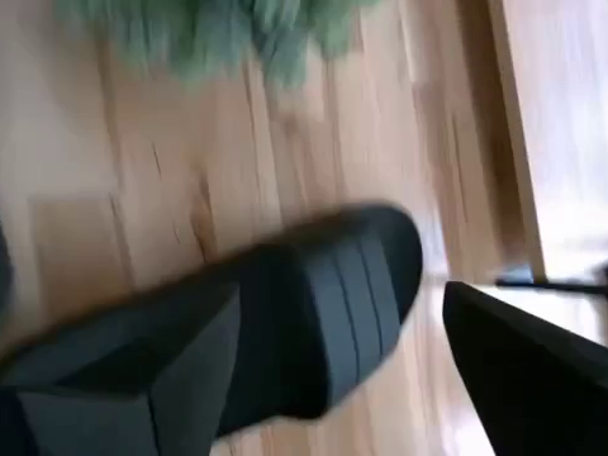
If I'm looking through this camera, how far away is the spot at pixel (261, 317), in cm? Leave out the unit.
21.4

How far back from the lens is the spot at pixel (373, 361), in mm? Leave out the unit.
222

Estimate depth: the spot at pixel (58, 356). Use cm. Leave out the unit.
17.5

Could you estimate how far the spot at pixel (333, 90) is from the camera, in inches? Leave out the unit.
11.4

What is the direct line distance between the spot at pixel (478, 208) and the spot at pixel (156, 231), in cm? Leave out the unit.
27.6

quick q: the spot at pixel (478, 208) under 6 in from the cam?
nope

